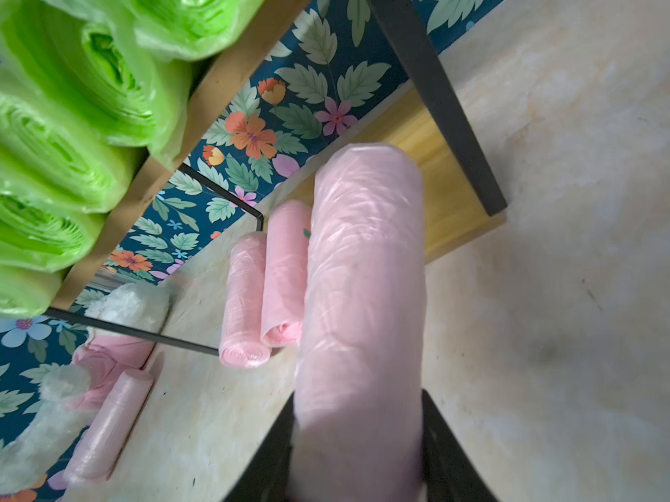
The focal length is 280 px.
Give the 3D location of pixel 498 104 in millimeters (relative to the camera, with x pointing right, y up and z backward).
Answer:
(140, 117, -230)

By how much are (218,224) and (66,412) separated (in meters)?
0.36

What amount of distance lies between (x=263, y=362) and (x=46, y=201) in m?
0.20

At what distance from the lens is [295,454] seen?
6.9cm

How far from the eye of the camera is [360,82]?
14.96 inches

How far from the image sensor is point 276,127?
43.8 centimetres

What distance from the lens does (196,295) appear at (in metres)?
0.53

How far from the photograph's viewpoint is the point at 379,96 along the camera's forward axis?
39.3cm

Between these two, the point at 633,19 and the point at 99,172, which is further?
the point at 633,19

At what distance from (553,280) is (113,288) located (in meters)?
0.93

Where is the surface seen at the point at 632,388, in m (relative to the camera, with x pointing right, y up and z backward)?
(0.132, -0.057, -0.118)

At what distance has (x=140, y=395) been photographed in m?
0.46

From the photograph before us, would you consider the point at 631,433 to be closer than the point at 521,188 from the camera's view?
Yes

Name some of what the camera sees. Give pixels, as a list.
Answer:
- shelf (440, 173)

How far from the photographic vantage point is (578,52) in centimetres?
19.8

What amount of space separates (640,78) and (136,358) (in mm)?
705

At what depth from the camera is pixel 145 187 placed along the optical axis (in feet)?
0.47

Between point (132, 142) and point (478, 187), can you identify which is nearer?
point (132, 142)
